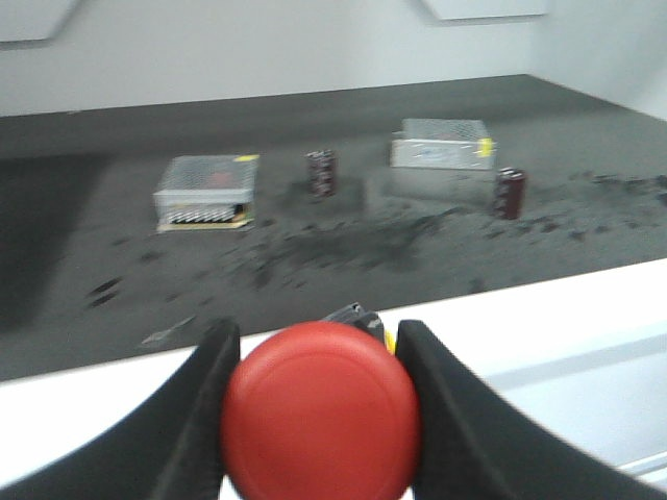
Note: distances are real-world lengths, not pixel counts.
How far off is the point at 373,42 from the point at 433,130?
Estimated: 0.414 meters.
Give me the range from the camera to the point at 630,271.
The camera is 0.447 meters from the point at 630,271.
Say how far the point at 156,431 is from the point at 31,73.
Around 1.012 meters.
